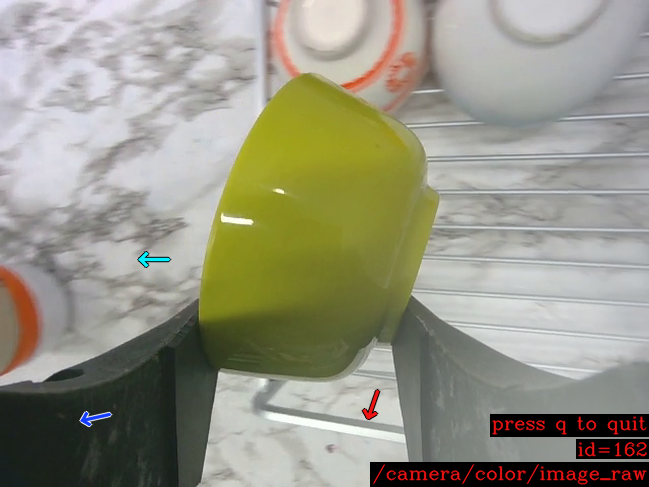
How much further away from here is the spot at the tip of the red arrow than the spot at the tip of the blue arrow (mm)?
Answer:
303
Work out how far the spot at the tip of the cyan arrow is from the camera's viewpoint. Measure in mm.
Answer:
414
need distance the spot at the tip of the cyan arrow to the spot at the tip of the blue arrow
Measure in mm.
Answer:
387
